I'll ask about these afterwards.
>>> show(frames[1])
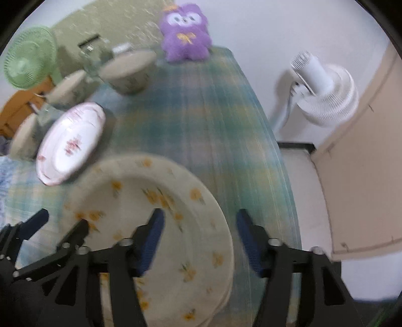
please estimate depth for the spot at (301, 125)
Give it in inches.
approximately 32.8 inches

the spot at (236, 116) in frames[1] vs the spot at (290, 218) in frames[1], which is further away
the spot at (236, 116) in frames[1]

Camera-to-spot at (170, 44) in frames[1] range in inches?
approximately 11.7 inches

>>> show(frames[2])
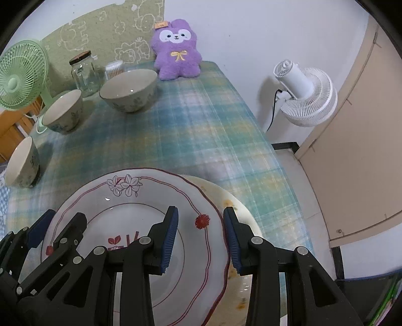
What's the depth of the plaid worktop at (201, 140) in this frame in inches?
approximately 10.6 inches

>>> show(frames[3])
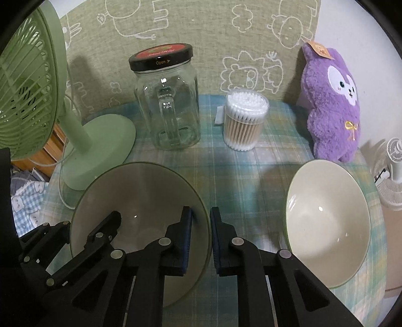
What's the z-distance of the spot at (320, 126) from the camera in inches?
approximately 7.1 inches

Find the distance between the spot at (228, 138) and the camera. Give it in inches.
approximately 8.5 inches

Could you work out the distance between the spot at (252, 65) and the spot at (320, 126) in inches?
approximately 6.2 inches

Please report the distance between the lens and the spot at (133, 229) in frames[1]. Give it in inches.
approximately 6.1 inches

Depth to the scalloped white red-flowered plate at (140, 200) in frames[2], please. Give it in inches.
approximately 5.8 inches

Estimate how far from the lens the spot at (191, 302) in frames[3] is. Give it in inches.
approximately 4.7 inches

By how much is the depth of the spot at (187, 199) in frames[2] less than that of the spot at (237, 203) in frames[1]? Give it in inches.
2.5 inches

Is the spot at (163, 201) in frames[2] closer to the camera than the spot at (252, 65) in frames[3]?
yes

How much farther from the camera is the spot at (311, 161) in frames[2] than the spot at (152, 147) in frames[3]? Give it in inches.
31.0 inches

